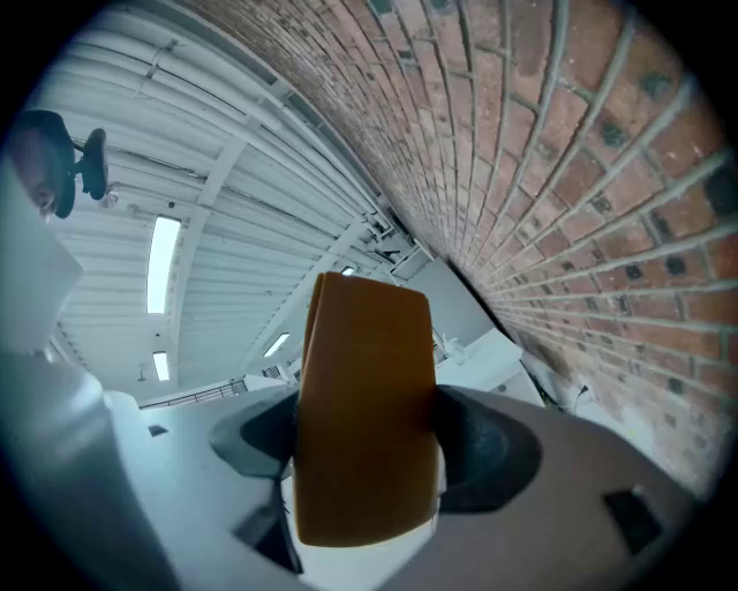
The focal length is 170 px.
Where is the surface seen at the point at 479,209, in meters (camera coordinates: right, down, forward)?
(0.354, -0.298, 0.488)

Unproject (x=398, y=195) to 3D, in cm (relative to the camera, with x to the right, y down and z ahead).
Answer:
(22.9, -91.0, 138.8)

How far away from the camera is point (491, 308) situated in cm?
146.6

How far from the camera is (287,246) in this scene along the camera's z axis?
7.413 ft

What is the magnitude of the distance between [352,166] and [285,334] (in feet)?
11.636

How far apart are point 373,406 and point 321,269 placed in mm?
3039

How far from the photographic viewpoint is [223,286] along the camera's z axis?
6.600ft

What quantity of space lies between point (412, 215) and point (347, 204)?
0.727m

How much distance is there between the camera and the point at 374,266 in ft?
14.837

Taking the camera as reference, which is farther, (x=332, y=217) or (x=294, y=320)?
(x=294, y=320)

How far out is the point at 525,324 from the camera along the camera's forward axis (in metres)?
0.847

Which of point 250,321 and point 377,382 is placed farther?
point 250,321

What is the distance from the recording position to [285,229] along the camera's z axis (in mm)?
1996

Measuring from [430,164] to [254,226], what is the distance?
197.8 cm

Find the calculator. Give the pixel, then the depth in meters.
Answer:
(367, 380), 0.095 meters

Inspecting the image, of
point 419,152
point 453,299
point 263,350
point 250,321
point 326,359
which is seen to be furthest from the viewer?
point 263,350

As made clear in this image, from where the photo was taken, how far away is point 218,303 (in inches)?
85.02

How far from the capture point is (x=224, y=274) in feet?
6.163
